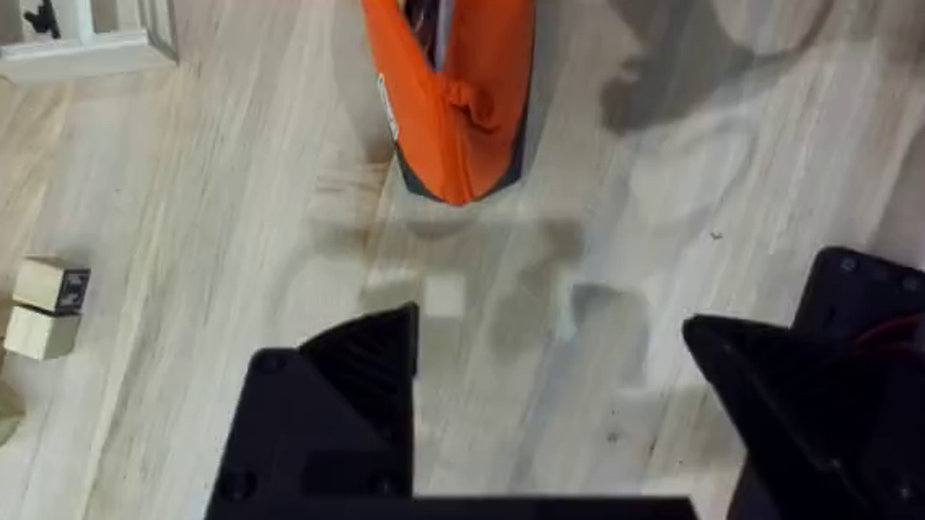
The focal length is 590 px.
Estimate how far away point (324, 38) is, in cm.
40.4
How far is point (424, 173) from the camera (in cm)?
36.1
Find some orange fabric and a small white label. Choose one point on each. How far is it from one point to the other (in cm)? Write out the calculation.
Orange fabric: pixel (458, 106), depth ≈ 31.2 cm
Small white label: pixel (393, 123), depth ≈ 36.4 cm
Offset across the image ≈ 3.7 cm
Depth offset = 36.4 - 31.2 = 5.2 cm
Total distance = sqrt(offset across the image^2 + depth offset^2) = sqrt(3.7^2 + 5.2^2) = 6.4 cm
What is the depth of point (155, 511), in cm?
42.3
